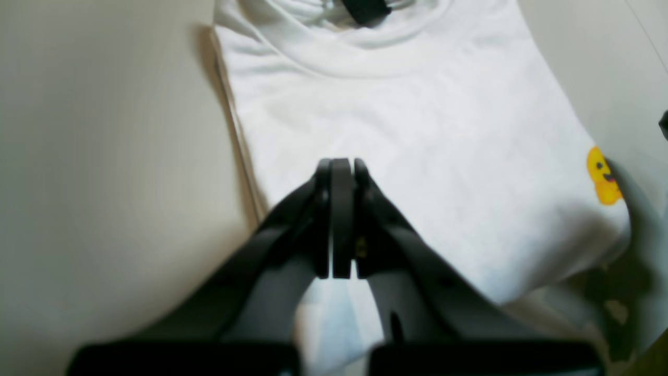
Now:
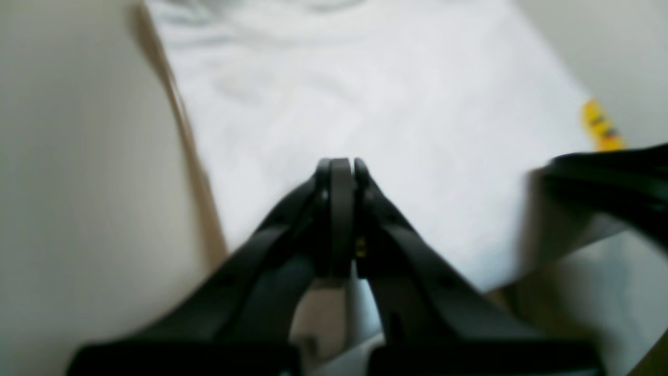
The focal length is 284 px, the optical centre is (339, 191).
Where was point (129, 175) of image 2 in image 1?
[189, 185]
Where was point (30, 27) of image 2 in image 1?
[103, 41]
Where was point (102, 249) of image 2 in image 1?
[163, 250]
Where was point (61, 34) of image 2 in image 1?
[131, 50]
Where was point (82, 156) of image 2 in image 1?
[148, 165]
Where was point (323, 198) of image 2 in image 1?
on the gripper
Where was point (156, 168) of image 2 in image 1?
[213, 181]
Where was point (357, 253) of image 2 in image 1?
on the gripper
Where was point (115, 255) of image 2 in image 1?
[174, 256]
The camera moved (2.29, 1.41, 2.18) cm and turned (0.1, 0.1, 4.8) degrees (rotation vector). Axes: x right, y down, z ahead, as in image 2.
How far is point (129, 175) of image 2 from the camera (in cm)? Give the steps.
Match in image 1: (189, 185)
Lens distortion: small
Corrected for the turn = (189, 185) rotated by (-0.1, -0.1, -4.8) degrees = (188, 198)
Parallax in x = 188 - 129 = 59 px
Pixels from centre = 188 - 339 = -151 px
Depth = (focal length * move right - pixels from centre * move ahead) / parallax = (284 * 2.29 - (-151) * 2.18) / 59 = (650.36 - (-329.18)) / 59 = 979.54 / 59 = 16.6 cm
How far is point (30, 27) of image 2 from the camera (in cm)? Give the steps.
Match in image 1: (103, 41)
Lens distortion: too large to triangulate
Estimated depth ≈ 18.1 cm
